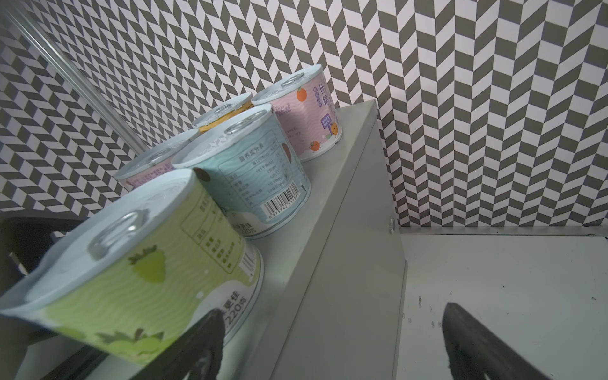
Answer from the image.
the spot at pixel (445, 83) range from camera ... 318 millimetres
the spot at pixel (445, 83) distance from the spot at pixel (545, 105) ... 137 millimetres
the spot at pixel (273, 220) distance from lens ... 142 millimetres
